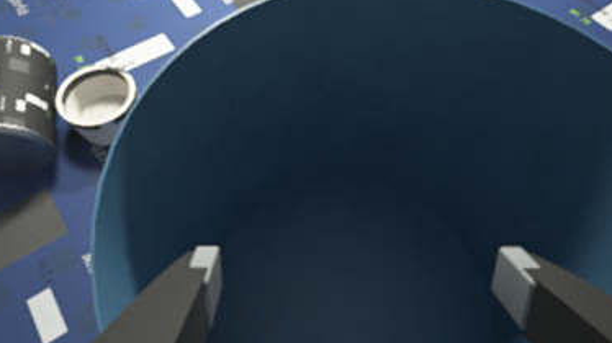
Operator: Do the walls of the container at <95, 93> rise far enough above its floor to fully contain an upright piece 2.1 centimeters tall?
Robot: Yes.
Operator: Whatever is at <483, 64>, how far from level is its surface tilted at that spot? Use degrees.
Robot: 89°.
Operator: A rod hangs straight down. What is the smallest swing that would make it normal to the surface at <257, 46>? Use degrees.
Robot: 89°.
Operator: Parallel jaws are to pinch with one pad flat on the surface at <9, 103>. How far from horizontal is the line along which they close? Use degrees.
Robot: 60°.
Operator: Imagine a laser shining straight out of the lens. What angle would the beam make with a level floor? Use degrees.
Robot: 61°.
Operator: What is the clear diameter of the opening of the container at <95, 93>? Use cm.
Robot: 6.3 centimeters.
